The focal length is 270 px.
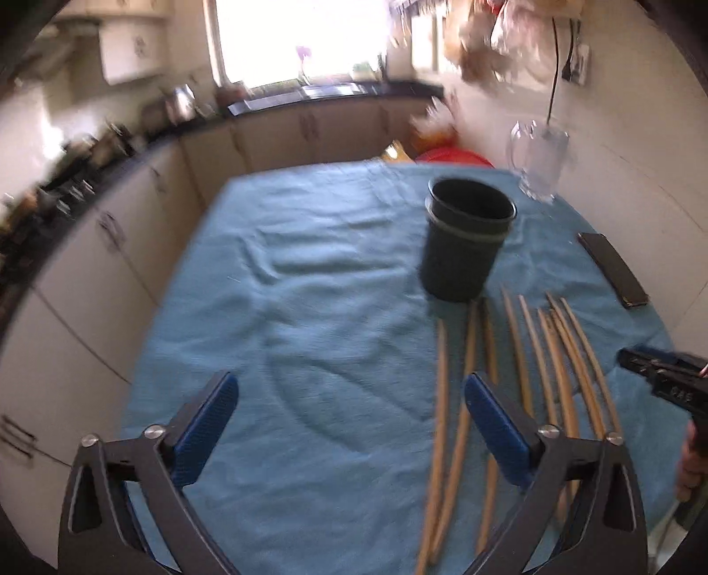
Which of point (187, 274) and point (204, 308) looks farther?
point (187, 274)

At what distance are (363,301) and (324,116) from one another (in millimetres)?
1286

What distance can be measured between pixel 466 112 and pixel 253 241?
111.7 cm

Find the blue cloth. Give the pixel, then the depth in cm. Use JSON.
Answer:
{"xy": [310, 288], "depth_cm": 28.1}

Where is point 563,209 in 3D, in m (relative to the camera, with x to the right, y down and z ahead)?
(0.418, -0.167, 0.398)

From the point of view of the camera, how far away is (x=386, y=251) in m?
0.32

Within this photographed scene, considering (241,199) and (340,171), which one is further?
(340,171)

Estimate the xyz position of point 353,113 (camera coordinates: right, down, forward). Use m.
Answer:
(0.006, -0.920, 1.164)

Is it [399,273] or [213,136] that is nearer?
[399,273]

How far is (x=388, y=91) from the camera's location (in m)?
1.12

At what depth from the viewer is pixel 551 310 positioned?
0.24 m

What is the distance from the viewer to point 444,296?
0.849 ft

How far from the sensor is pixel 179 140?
3.618ft

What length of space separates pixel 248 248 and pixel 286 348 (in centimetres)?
16.7

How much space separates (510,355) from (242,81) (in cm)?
191.3

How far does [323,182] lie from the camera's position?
45.8 centimetres

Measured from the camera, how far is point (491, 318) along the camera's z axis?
0.24 meters

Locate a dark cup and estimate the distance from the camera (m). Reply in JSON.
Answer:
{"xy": [465, 239], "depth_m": 0.205}

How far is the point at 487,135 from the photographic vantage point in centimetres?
82.1
